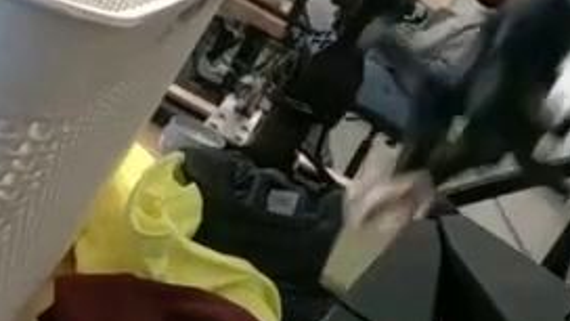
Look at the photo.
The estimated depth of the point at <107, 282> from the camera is 40.2 centimetres.
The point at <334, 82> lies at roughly 72.1 centimetres from the camera.
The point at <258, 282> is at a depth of 44.0 centimetres.
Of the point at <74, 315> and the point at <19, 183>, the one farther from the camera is the point at <74, 315>.
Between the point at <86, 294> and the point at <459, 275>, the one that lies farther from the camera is the point at <86, 294>.
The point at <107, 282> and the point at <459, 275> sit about 34.3 centimetres from each other.
